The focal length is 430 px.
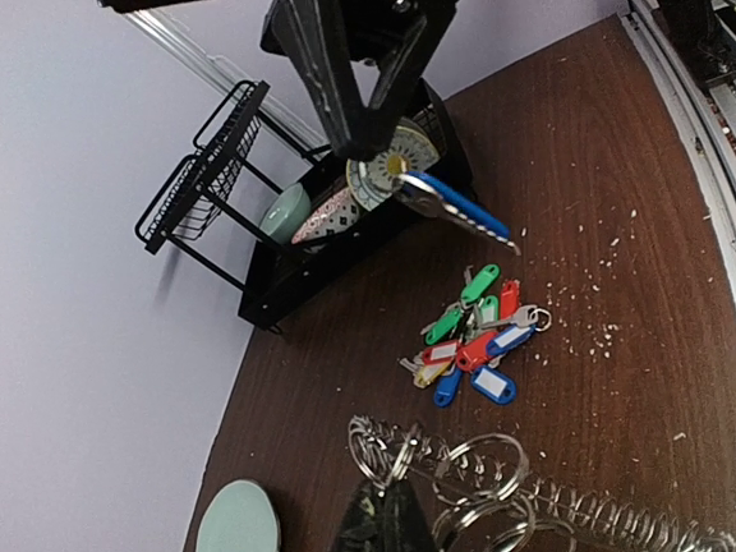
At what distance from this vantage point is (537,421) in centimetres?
29.9

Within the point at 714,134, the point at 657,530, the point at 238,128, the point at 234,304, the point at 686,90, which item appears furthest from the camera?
the point at 234,304

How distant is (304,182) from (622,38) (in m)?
0.59

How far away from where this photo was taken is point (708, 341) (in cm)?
22.8

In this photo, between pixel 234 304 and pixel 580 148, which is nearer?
pixel 580 148

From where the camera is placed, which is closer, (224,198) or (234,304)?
(224,198)

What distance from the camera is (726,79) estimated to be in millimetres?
295

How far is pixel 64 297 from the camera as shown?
1.775 ft

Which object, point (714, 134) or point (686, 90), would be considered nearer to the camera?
point (714, 134)

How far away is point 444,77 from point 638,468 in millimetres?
668

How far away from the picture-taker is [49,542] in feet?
1.36

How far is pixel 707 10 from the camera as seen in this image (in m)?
0.29

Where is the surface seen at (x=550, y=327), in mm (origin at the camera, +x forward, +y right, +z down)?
(335, 152, 43)

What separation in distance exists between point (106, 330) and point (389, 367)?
445 millimetres

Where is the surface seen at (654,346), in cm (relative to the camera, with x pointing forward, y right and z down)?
(25.8, 20.5, 5.1)

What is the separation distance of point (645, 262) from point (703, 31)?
0.28 m

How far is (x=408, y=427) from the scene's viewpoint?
388mm

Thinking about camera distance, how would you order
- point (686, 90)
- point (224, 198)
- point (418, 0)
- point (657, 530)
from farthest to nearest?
point (224, 198) → point (686, 90) → point (657, 530) → point (418, 0)

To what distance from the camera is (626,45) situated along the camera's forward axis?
438mm

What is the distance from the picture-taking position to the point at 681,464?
203 mm

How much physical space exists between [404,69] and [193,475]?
67.7 centimetres

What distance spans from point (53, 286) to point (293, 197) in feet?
1.37

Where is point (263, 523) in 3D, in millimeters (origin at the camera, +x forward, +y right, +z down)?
(436, -123, 288)
